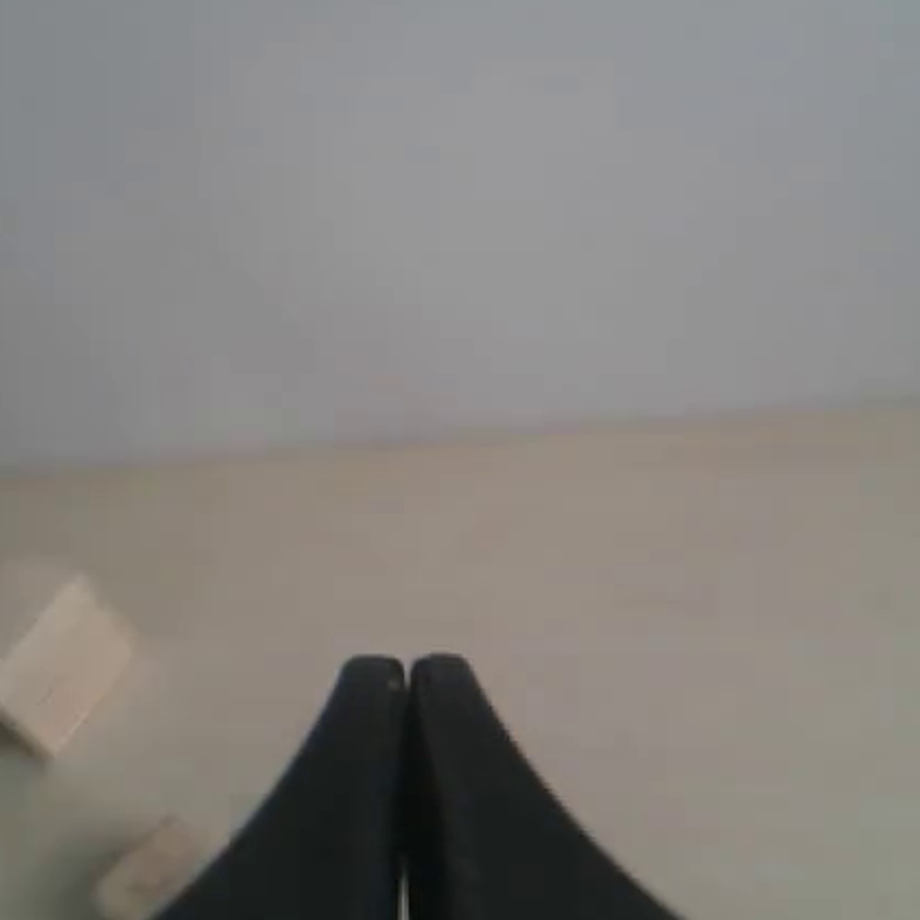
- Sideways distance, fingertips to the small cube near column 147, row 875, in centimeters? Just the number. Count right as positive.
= -10.8
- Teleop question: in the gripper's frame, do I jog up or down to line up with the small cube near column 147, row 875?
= down
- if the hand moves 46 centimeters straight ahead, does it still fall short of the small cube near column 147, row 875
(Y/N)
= N
